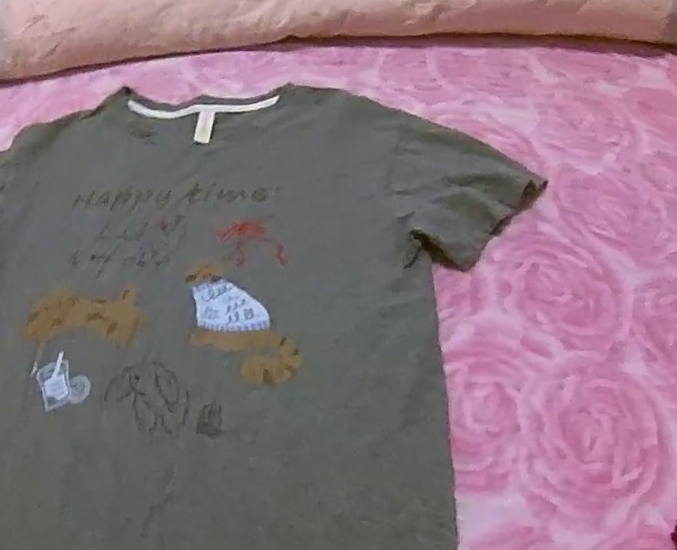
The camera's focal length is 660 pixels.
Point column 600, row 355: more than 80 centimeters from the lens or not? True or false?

false

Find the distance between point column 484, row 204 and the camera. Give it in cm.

58.0 centimeters

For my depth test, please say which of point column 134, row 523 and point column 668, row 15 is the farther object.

point column 668, row 15

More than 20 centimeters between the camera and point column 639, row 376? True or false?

true

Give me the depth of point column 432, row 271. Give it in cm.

54.0 centimeters

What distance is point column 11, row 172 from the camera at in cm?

64.0 centimeters

